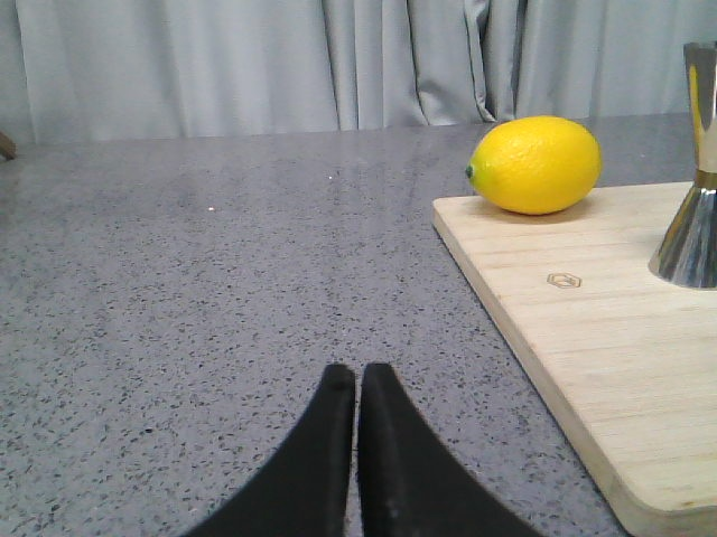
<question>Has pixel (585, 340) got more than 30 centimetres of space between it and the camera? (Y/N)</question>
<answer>N</answer>
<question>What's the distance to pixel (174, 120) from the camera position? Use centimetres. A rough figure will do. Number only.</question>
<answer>71</answer>
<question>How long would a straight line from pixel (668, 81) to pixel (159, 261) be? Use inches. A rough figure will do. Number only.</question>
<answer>27</answer>
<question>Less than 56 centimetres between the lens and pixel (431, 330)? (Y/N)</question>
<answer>Y</answer>
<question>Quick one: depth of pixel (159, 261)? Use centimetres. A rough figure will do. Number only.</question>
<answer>38</answer>
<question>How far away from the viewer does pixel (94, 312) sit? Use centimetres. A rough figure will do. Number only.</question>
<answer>32</answer>
